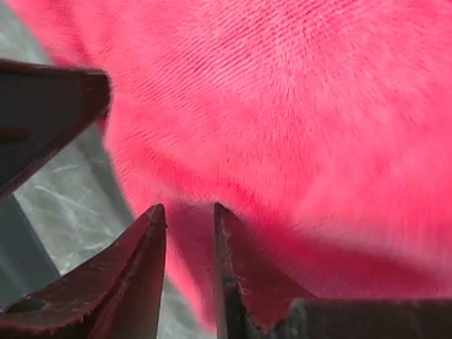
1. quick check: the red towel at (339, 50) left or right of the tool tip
Going by the photo, right.
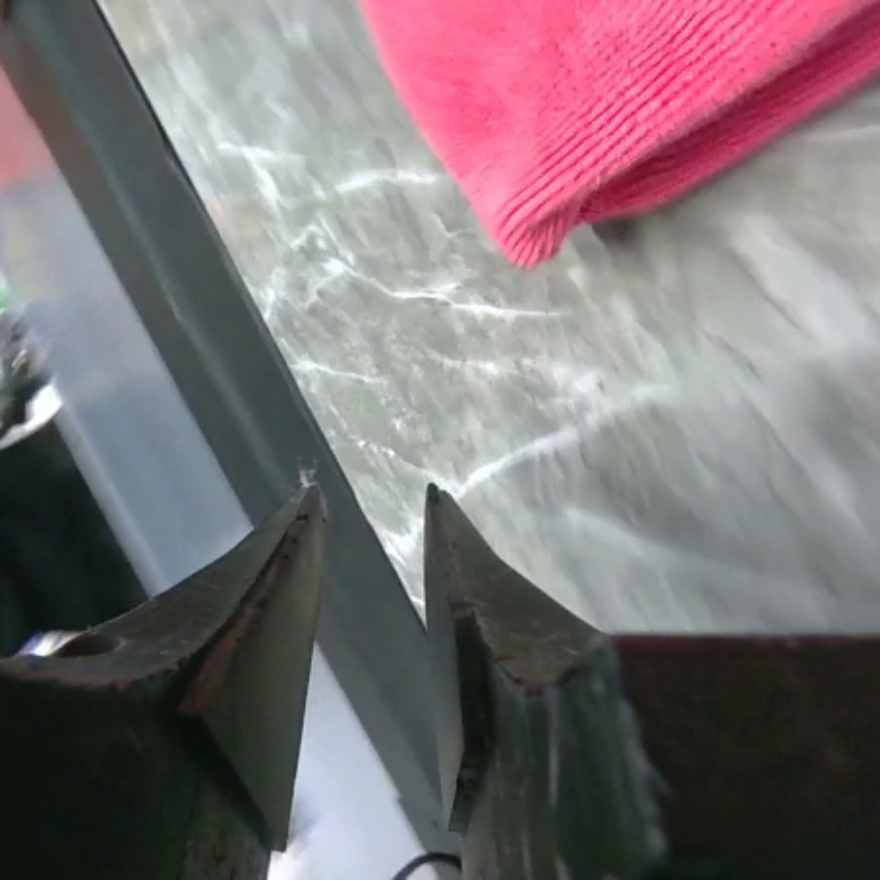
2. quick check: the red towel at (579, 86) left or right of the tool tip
Going by the photo, right.
